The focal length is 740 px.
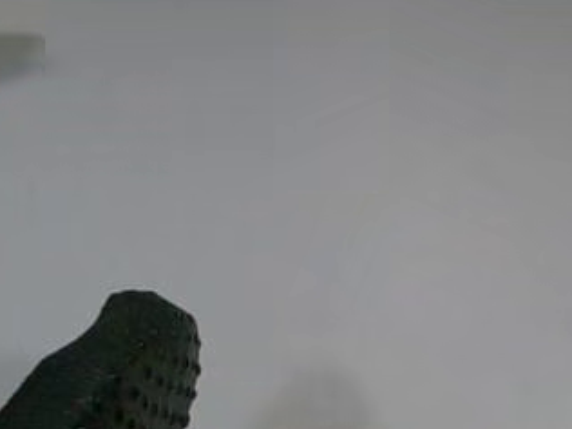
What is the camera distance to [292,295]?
0.641 feet

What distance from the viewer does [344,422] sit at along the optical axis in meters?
0.160

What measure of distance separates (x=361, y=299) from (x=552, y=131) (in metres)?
0.136

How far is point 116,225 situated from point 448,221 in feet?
0.326

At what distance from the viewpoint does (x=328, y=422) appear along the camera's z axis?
6.31 inches

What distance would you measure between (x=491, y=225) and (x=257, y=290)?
0.259 ft

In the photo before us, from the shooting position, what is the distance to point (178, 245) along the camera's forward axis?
0.702 feet

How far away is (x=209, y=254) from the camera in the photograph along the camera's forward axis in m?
0.210

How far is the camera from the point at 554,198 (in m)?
0.239

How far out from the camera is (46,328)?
0.184 m

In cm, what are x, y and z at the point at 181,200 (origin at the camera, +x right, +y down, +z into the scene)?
(-3.1, -0.4, 23.4)

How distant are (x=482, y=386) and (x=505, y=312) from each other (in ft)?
0.096

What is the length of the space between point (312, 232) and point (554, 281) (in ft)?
0.238

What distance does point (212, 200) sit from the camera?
234 mm

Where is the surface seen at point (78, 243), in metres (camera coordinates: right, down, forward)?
(-0.057, 0.009, 0.214)

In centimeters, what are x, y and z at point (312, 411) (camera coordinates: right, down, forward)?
(0.6, 4.5, 16.3)

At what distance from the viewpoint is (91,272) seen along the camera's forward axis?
0.203m

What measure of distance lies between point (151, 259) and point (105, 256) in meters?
0.012
